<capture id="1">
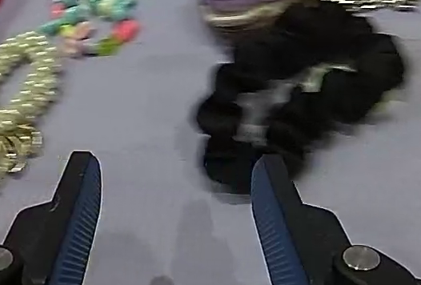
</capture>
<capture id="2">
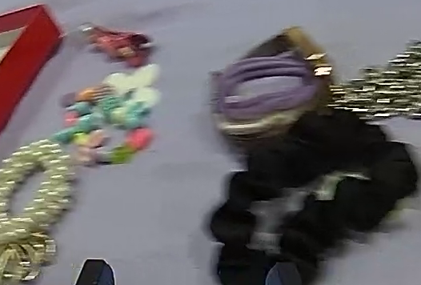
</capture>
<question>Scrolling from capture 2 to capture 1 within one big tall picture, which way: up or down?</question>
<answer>Down</answer>
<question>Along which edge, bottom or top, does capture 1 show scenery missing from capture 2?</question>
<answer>Bottom</answer>
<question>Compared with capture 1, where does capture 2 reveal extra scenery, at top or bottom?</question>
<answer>Top</answer>
